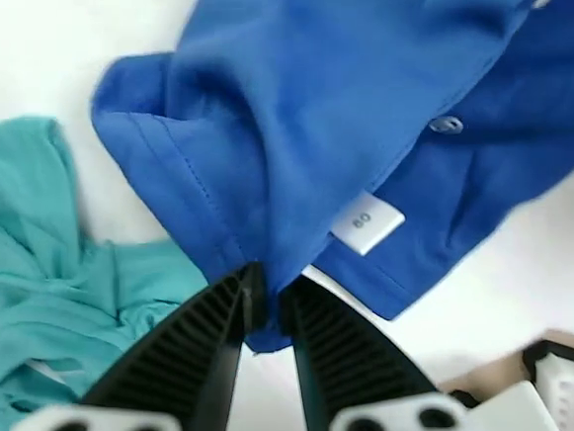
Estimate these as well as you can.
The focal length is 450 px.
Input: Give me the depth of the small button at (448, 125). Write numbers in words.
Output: Nineteen centimetres
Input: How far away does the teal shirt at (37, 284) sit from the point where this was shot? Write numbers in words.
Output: Twenty-one centimetres
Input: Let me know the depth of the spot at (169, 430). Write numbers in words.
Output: Seven centimetres
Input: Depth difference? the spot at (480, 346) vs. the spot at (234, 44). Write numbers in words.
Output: Seven centimetres
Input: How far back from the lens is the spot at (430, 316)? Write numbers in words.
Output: Twenty-three centimetres
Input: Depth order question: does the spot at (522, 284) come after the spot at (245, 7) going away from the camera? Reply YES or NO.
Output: YES
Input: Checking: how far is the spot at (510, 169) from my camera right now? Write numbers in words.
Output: Twenty centimetres
